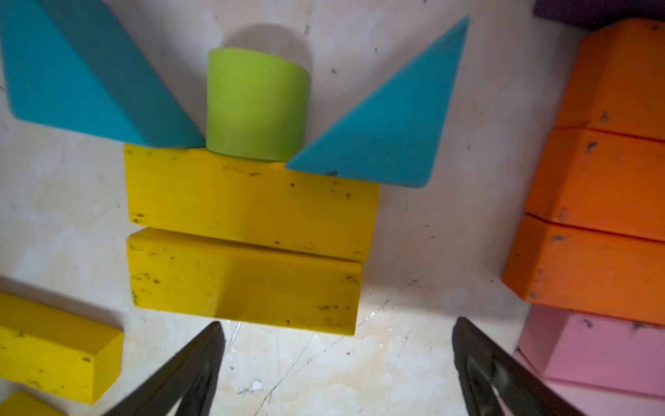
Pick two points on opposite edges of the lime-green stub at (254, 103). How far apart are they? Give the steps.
Actual span ≈ 3.3 cm
Edges: (206, 100), (307, 108)
Span in pixels = √((307 − 206)² + (108 − 100)²) = 101 px
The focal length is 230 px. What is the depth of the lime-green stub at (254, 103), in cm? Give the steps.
Depth = focal length × actual span ÷ span in pixels = 230 × 3.3 ÷ 101 = 7.5 cm
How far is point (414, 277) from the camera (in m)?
0.103
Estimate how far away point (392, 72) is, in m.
0.085
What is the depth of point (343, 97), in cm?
8.8
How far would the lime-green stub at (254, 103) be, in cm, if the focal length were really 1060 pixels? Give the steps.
Depth = focal length × actual span ÷ span in pixels = 1060 × 3.3 ÷ 101 = 34.6 cm
